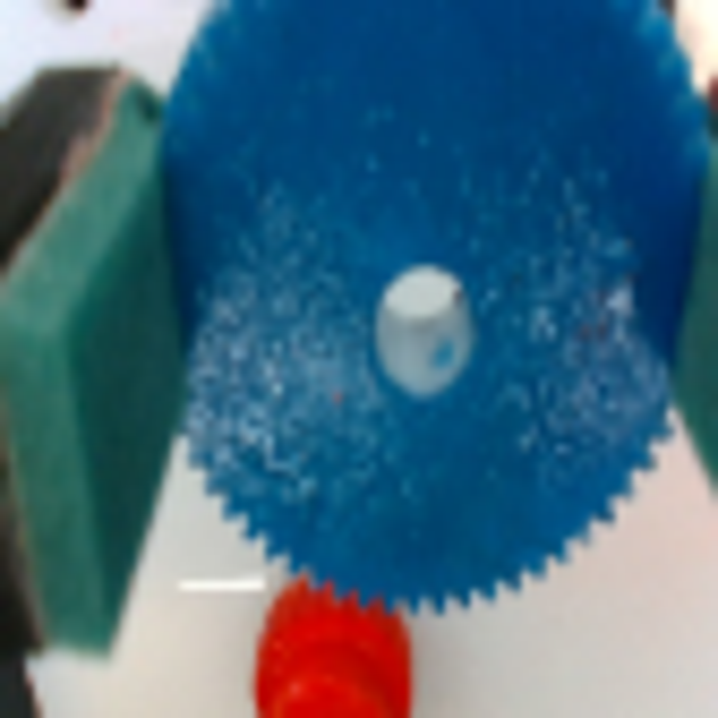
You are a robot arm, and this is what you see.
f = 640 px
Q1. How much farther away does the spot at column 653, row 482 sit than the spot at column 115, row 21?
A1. 0.040 m

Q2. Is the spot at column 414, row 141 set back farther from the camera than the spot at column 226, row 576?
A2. no

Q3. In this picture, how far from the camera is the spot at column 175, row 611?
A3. 0.324 m

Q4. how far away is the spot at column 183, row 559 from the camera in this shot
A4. 0.313 m

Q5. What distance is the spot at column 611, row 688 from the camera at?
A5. 0.345 m

